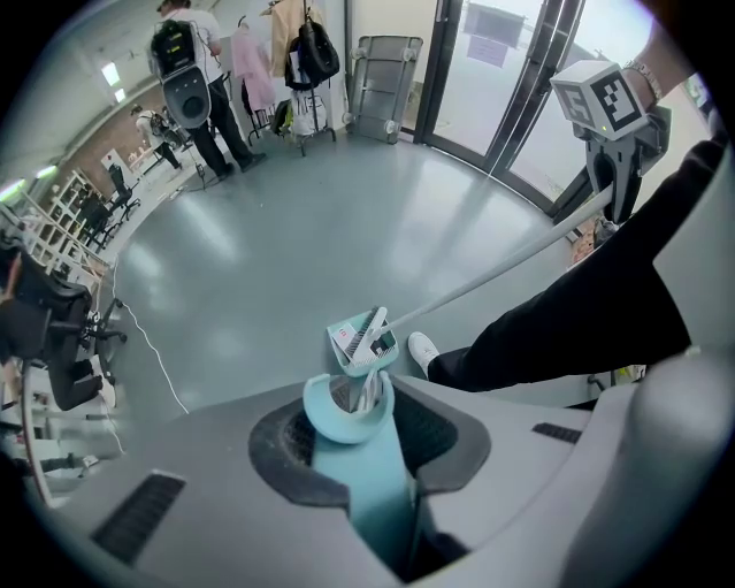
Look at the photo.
Which object, point (512, 234) or point (268, 311), has more distance to the camera? point (512, 234)
What distance separates the dustpan located at (357, 368) from the camera? 0.659 metres
Depth reading at point (253, 213)? 1.053 metres
From point (329, 348), how far is the dustpan located at (357, 368)? 0.157 metres
From where this photo was taken, how far away is point (329, 348)? 0.732 metres
How far is point (439, 197) from me, looking through this camera? 1.183 metres
Depth reading at point (213, 371)? 0.647 metres
